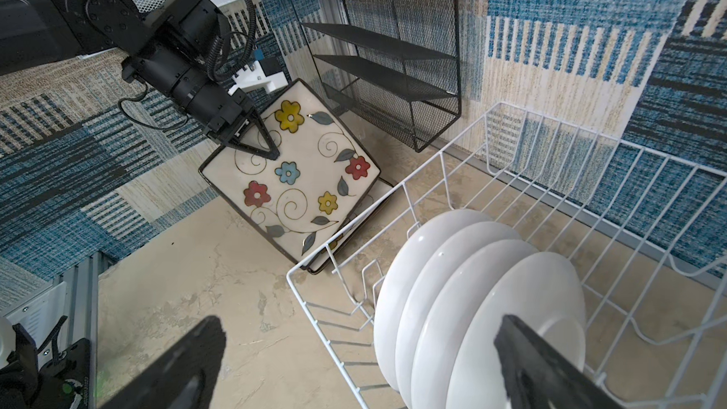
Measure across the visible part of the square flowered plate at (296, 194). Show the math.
Actual size ≈ 21.2 cm
Opposite edges: (246, 218), (345, 127)
Size in the image = √((345 − 246)² + (218 − 127)²) = 134 px
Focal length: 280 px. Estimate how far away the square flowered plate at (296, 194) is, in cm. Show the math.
Distance from the camera = focal length × actual size / size in the image = 280 × 21.2 / 134 = 44.3 cm
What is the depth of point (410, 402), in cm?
24.2
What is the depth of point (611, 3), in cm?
32.1
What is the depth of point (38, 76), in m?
0.481
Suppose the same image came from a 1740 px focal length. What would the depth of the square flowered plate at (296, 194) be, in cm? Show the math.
Distance from the camera = focal length × actual size / size in the image = 1740 × 21.2 / 134 = 275.3 cm
